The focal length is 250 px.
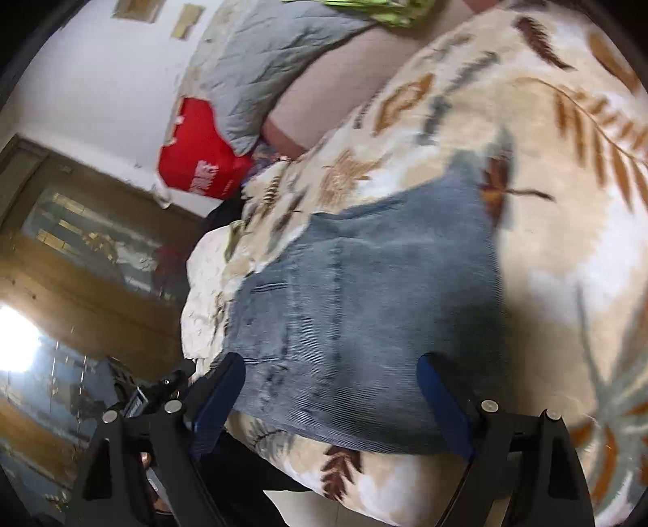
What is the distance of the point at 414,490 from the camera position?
10.6cm

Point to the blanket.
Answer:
(567, 203)

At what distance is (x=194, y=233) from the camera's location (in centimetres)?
130.0

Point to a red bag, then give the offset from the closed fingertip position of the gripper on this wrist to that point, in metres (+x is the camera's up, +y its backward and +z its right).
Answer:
(195, 158), offset (0.445, -0.530, -0.432)

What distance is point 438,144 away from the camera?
0.682 feet

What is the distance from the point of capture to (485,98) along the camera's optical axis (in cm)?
16.5

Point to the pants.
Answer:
(365, 324)

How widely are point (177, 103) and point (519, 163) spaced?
109.0cm

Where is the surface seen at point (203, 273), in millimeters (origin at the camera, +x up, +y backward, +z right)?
(34, -705, -382)

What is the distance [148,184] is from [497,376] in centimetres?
165.3

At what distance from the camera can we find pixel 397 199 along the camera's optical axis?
0.211 m

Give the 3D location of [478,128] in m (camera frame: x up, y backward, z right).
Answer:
(0.145, -0.169, 0.141)

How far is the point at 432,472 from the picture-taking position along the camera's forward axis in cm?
10.5

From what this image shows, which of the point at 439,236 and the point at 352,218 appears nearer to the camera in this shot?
the point at 439,236

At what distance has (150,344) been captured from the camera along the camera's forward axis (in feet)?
3.423

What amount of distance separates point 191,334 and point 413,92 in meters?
0.748

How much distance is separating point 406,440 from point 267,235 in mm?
505

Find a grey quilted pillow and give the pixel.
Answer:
(259,69)

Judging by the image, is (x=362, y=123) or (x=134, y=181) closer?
(x=362, y=123)

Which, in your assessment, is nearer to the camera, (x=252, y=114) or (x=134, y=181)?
(x=252, y=114)

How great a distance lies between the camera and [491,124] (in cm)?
15.7

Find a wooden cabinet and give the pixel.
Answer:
(81, 284)
